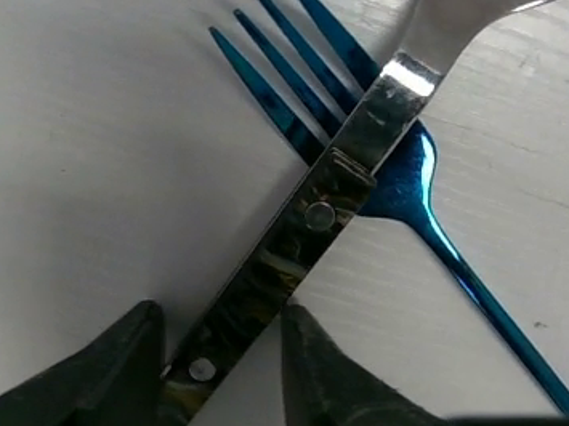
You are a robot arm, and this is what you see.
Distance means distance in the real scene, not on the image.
[INFO] distance between the point at x=542, y=329 and the point at x=364, y=359: 4.3 centimetres
[INFO] estimated 3D distance, the point at x=516, y=255 to the point at x=2, y=39: 12.2 centimetres
[INFO] nearer to lens (the point at x=542, y=329 / the point at x=2, y=39): the point at x=2, y=39
[INFO] distance camera to the point at x=364, y=359: 15.6 centimetres
[INFO] range to the point at x=516, y=255: 14.8 centimetres
